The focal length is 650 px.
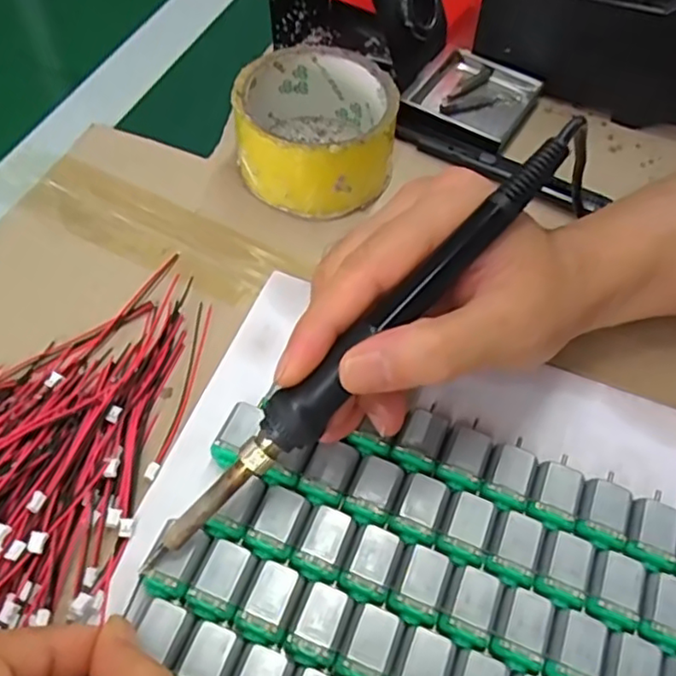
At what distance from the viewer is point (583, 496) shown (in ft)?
0.863

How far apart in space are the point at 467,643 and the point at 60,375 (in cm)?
20.0

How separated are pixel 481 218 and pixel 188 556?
0.532ft

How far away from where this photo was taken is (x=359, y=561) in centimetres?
24.0

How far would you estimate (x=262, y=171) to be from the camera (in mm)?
336

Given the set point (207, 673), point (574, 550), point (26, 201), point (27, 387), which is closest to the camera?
point (207, 673)

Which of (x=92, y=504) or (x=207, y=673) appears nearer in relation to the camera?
(x=207, y=673)

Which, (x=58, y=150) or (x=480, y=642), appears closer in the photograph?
(x=480, y=642)

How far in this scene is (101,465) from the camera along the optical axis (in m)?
0.259

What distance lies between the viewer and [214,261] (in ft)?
1.082

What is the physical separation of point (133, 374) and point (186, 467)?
1.99 inches

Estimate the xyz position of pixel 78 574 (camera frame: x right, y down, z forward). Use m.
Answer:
(-0.096, 0.088, 0.241)

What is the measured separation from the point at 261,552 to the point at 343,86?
0.848ft

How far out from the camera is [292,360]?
223 millimetres

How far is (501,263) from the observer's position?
23.4 centimetres

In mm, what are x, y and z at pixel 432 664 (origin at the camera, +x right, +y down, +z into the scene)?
(33, 113, 224)

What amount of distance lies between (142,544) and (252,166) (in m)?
0.194

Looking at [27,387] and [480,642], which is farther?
[27,387]

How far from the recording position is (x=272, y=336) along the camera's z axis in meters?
0.306

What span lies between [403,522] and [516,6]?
1.019 ft

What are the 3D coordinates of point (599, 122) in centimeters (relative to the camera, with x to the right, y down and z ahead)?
(16.5, -13.6, 40.7)

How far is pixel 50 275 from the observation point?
32.2 cm

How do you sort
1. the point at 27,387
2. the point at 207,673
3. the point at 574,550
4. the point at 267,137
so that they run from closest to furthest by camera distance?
the point at 207,673 < the point at 574,550 < the point at 27,387 < the point at 267,137
